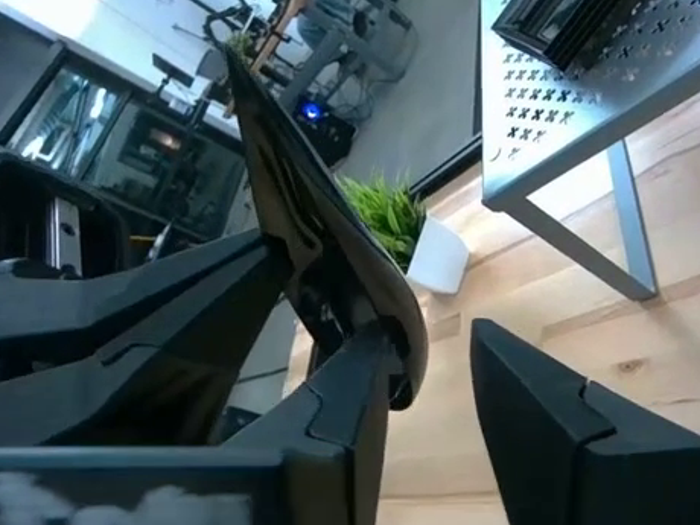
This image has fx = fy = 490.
Which one is closer to the lens, point (499, 133) or point (93, 73), in this image? Reply in plain English.
Answer: That's point (499, 133).
Say the depth of point (57, 63). Reply in plain English.
Answer: Estimated at 417 cm.
Can you tell how far point (416, 431) is from the camera? Reply in plain English.
Answer: The camera is 47 cm from point (416, 431).
